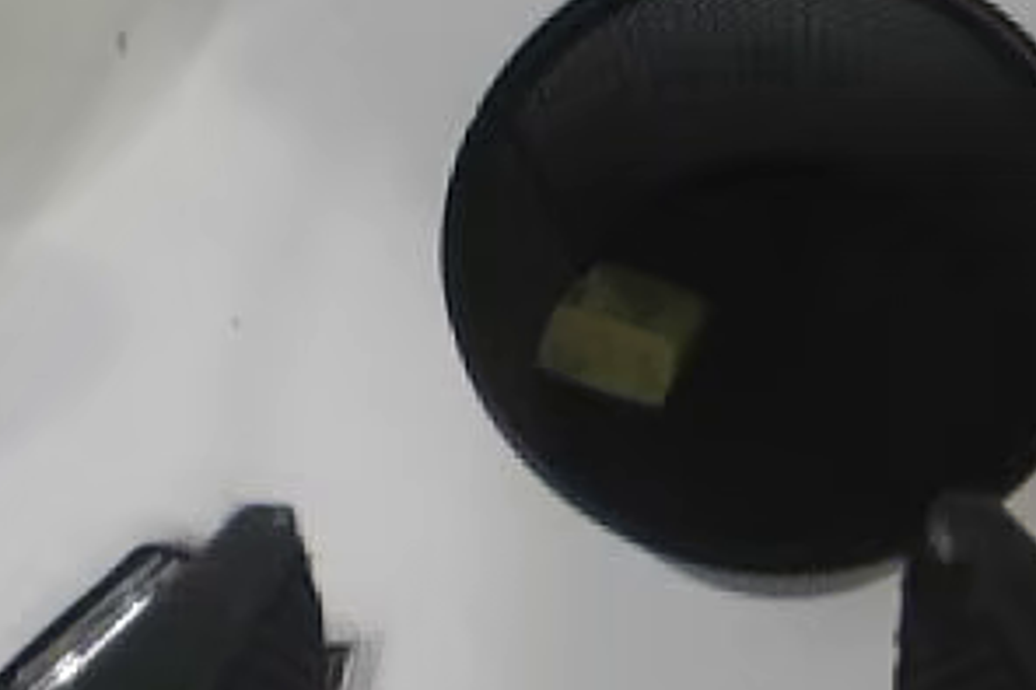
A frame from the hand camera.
The width across the pale yellow eraser works out to 2 cm.
From the viewpoint of this photo, the pale yellow eraser is 28 cm away.
